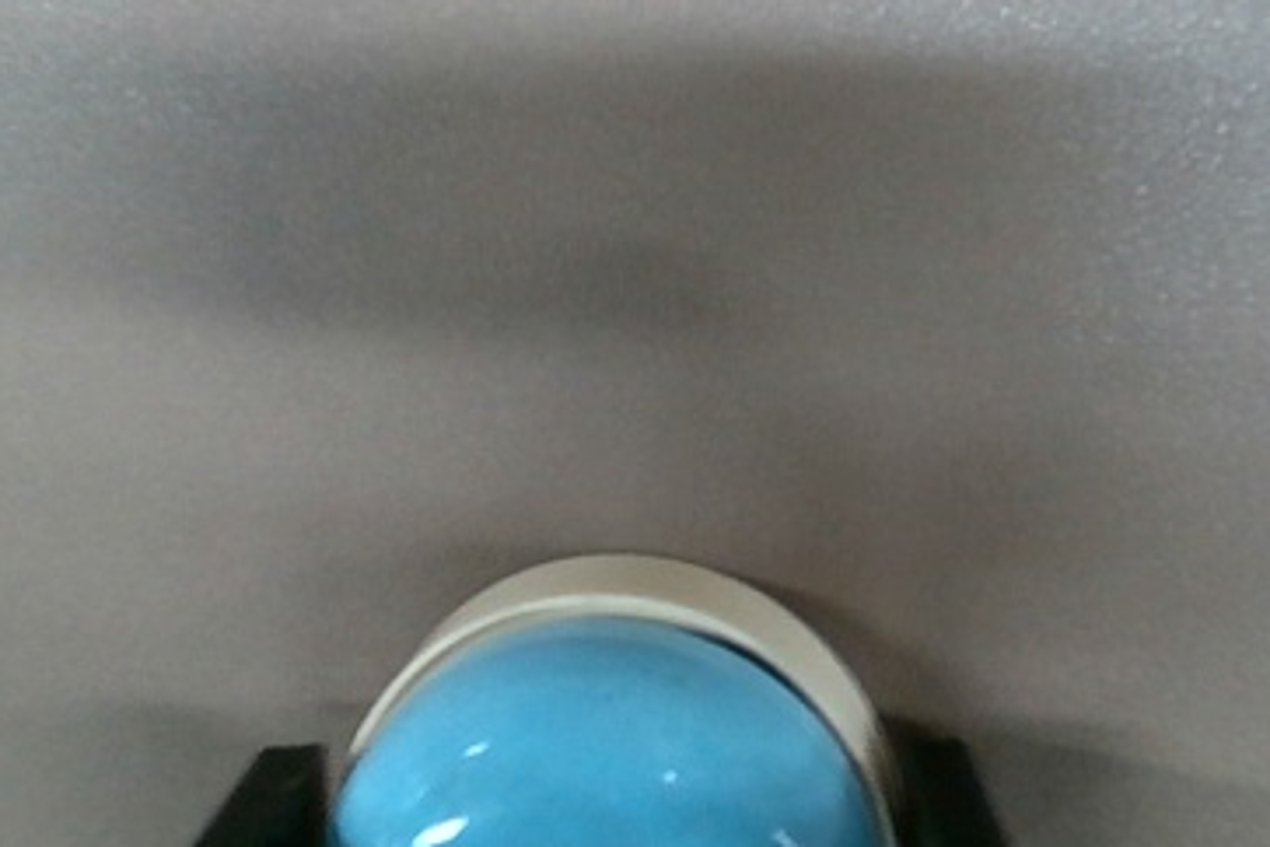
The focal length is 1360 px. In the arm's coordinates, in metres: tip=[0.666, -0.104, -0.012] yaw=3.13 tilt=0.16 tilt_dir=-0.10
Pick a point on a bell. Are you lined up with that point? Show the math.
Bell: at (628, 754)
Where the gripper would land: (611, 796)
Error right in the image ≈ 0.010 m
Error up in the image ≈ 0.022 m
Image right, in the arm's axes = (cos(yaw), sin(yaw)) = (cos(3.13), sin(3.13)) = (-1.000, 0.012)
Image up, in the arm's axes = (-sin(yaw), cos(yaw)) = (-0.012, -1.000)
Move = error right * image right + error up * image up = 0.010 * (-1.000, 0.012) + 0.022 * (-0.012, -1.000) = (-0.010, -0.022) m
New position = tip + move = (0.666, -0.104) + (-0.010, -0.022) = (0.656, -0.126) m
Distance to move = sqrt((-0.010)^2 + (-0.022)^2) = 0.024 m
Lined up (within 0.02 m)? 0.024 >= 0.02, so no
